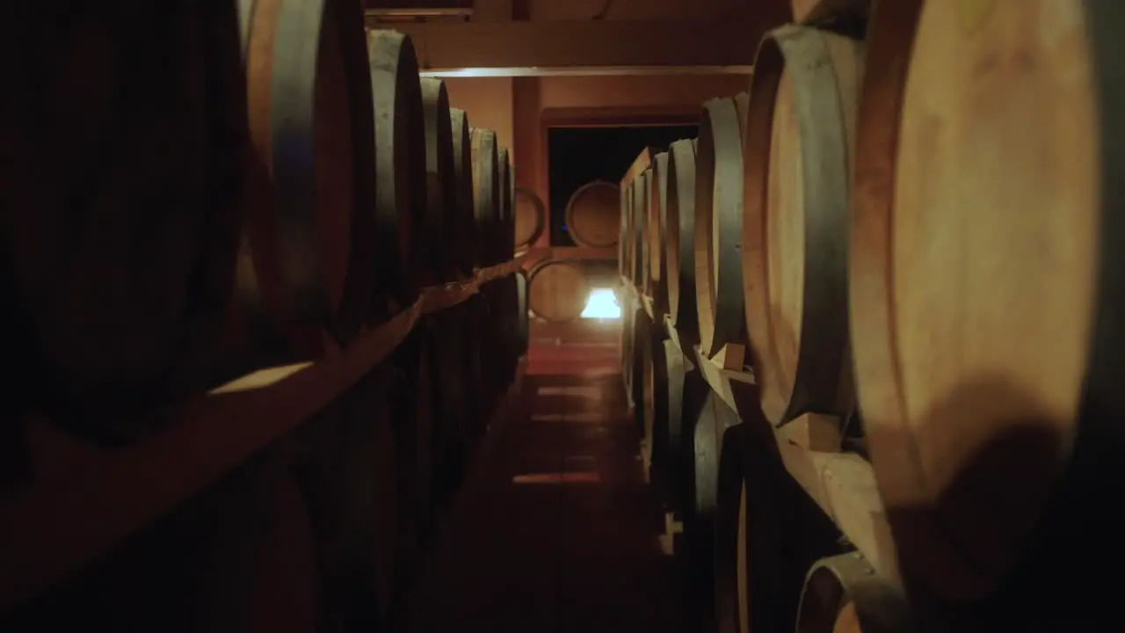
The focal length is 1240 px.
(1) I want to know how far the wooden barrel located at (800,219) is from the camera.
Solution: It's about 1.99 m away.
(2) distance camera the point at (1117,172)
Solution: Roughly 1.55 m from the viewpoint.
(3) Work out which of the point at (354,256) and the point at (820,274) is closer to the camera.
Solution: the point at (820,274)
